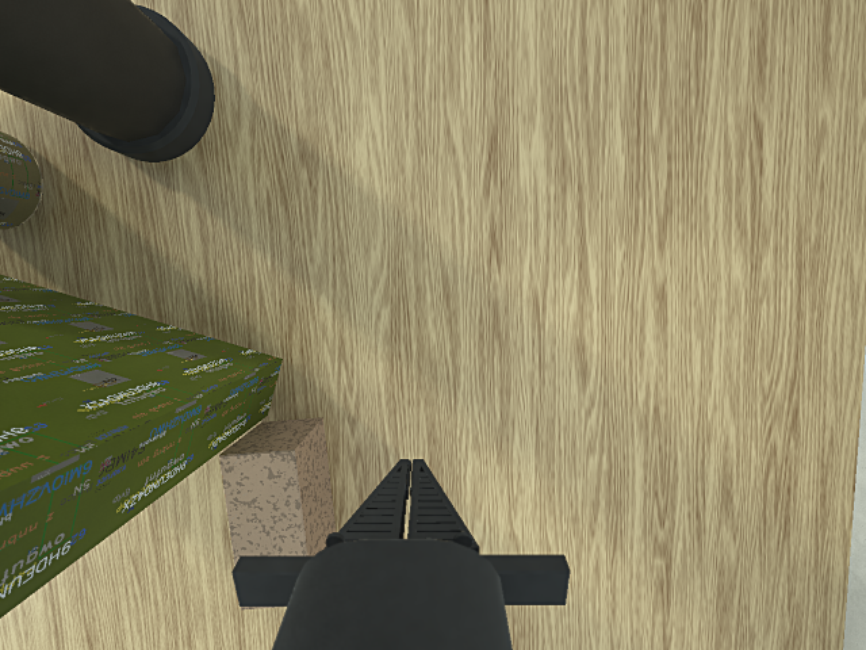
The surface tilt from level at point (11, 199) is 90 deg.
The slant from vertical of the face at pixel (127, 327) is 0 deg.
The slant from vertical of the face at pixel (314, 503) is 0 deg.
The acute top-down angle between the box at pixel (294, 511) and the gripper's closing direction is 86 deg.
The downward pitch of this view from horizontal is 84 deg.
